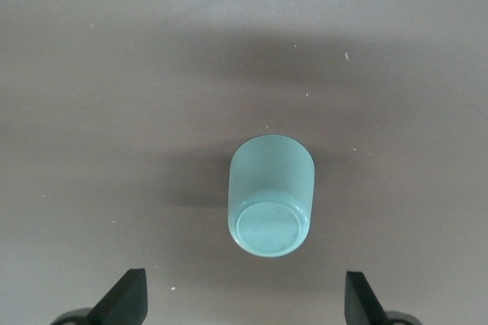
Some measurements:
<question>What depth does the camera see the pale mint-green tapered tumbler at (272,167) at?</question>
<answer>24.6 cm</answer>
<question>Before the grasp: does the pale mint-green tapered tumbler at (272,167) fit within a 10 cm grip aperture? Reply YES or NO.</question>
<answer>YES</answer>
